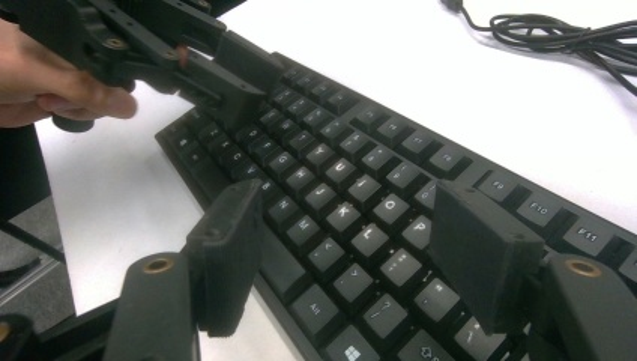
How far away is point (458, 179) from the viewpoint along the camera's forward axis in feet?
0.531

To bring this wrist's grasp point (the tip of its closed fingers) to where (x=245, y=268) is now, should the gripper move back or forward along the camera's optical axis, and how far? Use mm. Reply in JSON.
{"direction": "back", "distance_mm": 32}

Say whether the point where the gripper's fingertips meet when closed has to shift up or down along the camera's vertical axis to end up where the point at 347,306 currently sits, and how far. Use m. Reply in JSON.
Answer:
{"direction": "down", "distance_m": 0.046}

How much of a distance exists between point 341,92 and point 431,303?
0.147 m

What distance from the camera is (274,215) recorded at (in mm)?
177

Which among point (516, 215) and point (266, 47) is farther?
point (266, 47)

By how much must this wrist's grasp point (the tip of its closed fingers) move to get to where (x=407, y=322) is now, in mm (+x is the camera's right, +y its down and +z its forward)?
(26, 49, 15)

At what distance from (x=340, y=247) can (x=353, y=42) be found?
0.222m

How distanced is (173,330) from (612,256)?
151 millimetres

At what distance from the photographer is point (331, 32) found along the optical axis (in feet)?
1.077

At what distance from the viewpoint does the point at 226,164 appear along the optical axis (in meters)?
0.214

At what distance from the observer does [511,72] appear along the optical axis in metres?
0.228

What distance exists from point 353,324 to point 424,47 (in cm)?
23.2

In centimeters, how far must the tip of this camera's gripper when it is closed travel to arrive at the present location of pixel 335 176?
6.9

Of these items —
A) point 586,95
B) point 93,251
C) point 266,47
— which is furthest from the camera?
point 266,47

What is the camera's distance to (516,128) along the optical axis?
0.198m

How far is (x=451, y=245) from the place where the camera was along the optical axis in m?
0.087

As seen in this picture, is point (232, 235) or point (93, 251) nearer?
point (232, 235)

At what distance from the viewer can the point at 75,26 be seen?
0.139 m

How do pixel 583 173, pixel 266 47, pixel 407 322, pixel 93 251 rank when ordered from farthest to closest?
1. pixel 266 47
2. pixel 93 251
3. pixel 583 173
4. pixel 407 322

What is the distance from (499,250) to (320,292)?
91 mm

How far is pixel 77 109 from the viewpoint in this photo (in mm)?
207

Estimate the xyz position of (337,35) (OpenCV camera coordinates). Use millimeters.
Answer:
(19, -144, 323)

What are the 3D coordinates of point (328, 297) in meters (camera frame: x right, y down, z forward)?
(0.004, 0.051, 0.142)

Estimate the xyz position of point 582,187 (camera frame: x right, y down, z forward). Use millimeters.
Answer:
(134, 3, 164)

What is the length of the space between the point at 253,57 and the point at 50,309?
1.208 meters

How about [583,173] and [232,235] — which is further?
[583,173]
